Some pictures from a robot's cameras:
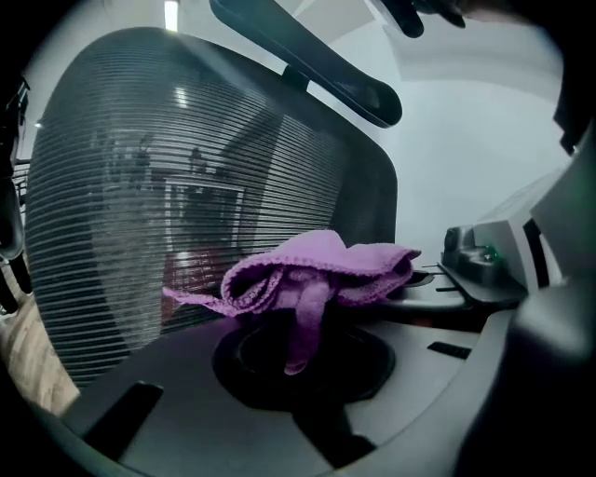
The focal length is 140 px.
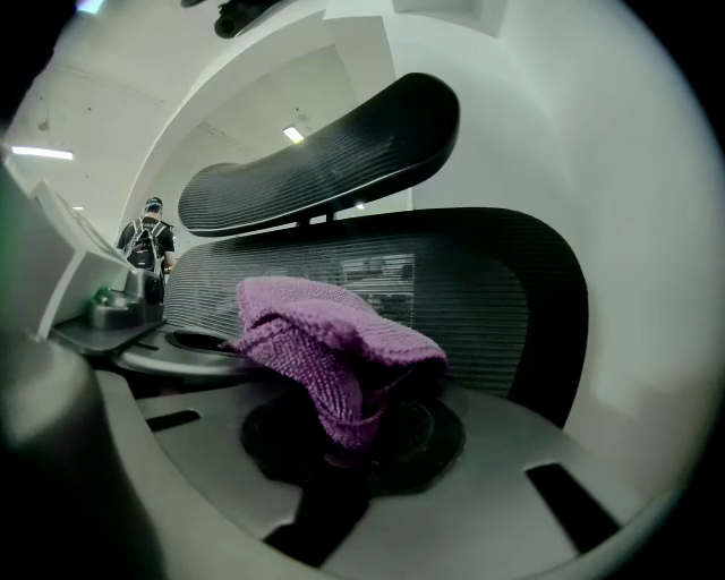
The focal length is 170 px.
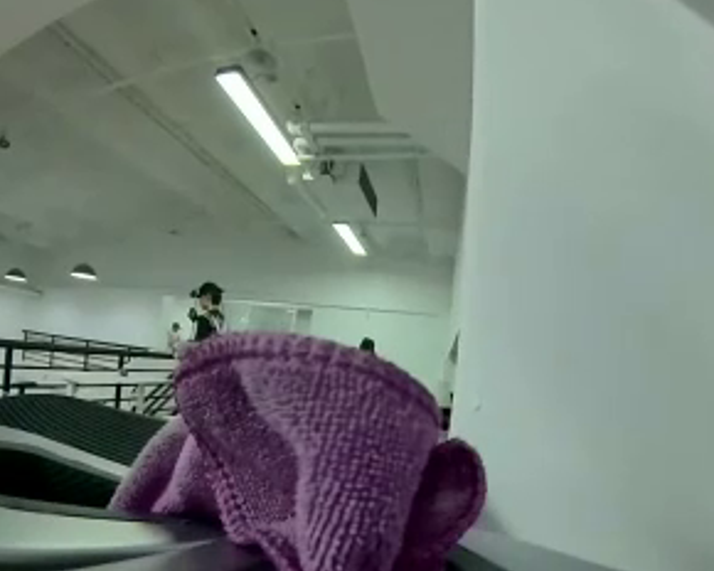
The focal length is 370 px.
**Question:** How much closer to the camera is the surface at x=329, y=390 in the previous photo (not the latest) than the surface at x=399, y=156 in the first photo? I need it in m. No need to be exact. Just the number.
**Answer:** 0.27

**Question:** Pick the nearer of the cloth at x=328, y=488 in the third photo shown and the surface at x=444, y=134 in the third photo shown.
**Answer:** cloth at x=328, y=488 in the third photo shown

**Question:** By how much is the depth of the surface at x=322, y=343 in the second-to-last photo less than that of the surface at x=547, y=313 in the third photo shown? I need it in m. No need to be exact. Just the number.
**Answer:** 0.06

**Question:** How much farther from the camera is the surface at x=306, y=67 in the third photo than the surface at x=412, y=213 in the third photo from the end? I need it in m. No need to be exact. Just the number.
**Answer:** 2.22

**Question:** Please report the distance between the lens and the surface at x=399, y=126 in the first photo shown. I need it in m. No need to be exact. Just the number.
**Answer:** 0.32

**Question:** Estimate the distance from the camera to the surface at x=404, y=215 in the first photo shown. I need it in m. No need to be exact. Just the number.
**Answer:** 0.35

